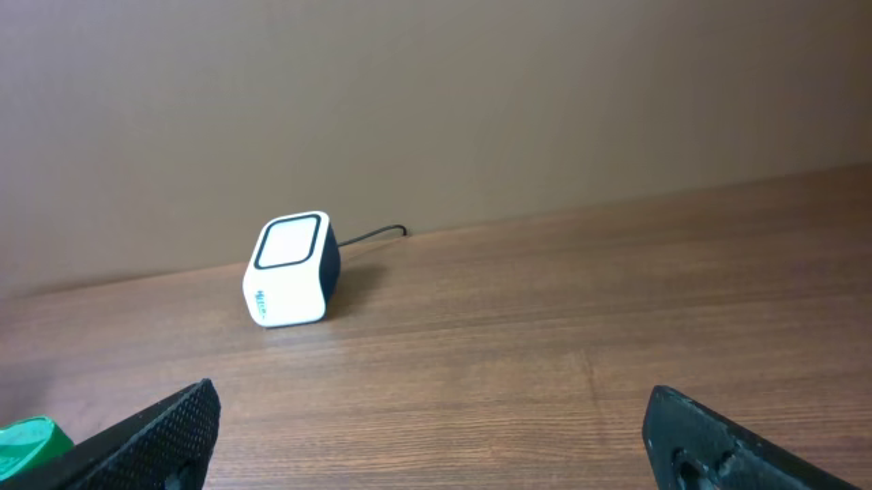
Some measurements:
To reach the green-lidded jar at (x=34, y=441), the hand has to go left.
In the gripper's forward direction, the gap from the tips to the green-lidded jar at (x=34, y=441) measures 0.131 metres.
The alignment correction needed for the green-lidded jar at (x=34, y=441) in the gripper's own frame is 0.257 metres to the left and 0.163 metres down.
